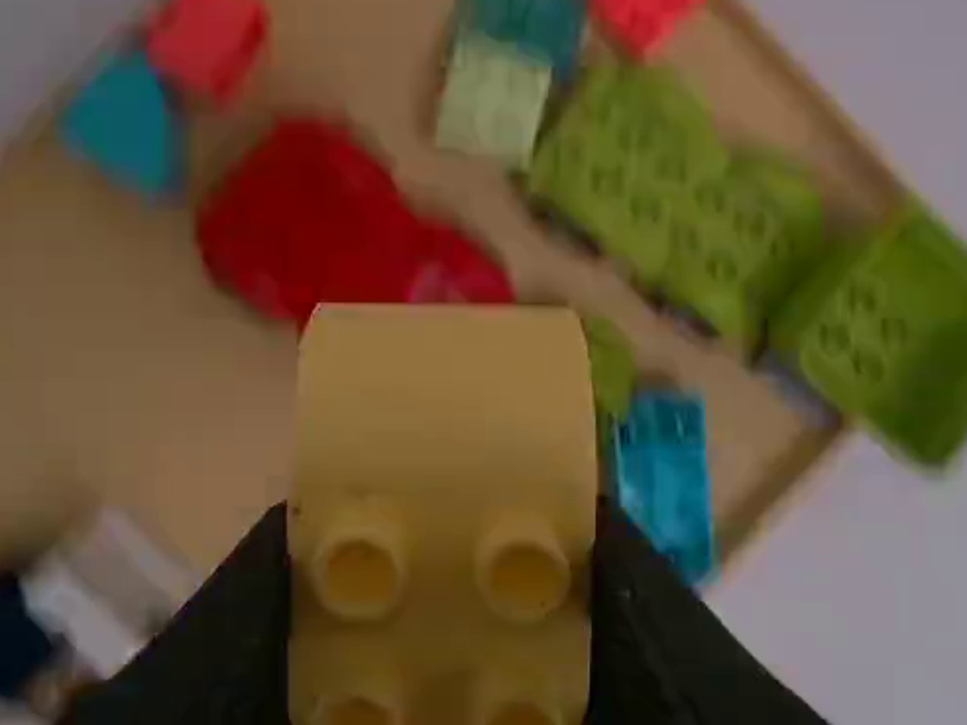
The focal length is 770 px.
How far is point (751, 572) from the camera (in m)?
0.279
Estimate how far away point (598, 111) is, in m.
0.245
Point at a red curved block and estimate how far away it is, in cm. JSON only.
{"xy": [207, 38], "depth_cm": 22.4}
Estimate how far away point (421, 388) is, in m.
0.086
